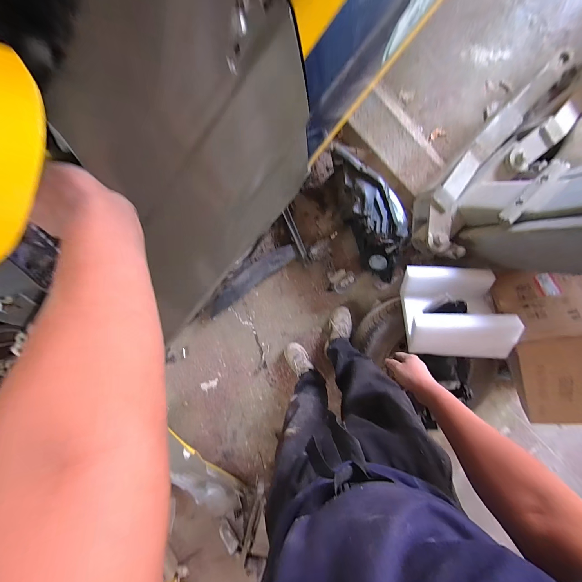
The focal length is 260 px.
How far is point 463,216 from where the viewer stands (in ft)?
3.21

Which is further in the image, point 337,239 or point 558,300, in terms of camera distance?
point 337,239

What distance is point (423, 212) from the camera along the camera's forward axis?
1030 millimetres

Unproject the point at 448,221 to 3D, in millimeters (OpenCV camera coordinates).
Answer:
(621, -274, 1007)

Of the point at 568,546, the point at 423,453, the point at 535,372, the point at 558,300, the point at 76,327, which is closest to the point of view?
the point at 76,327

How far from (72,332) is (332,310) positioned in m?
1.15

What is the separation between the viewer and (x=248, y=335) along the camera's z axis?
4.275 ft

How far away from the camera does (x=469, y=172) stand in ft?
3.36

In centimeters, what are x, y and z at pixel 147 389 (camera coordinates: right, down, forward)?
(-10.5, 7.2, 18.6)

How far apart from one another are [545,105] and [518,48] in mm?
284

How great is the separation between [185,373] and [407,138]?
154.9cm

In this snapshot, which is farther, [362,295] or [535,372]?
[362,295]

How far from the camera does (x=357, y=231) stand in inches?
45.63

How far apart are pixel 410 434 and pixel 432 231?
2.507 ft

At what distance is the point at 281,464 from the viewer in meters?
0.62

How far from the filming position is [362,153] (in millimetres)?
1146

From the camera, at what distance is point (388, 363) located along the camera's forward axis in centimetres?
63.1

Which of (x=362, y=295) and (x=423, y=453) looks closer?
(x=423, y=453)

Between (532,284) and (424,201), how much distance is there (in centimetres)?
46.4

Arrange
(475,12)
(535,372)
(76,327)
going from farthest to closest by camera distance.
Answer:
(475,12) → (535,372) → (76,327)

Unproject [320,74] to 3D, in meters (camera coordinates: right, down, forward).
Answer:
(0.075, -0.547, 0.644)

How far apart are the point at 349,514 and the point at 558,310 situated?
88.4 cm

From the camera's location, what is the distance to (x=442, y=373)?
92.3 cm
